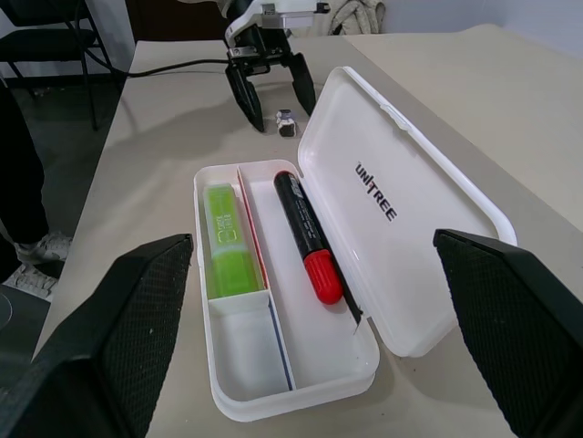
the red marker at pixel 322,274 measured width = 1.3 cm
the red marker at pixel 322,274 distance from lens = 17.9 cm
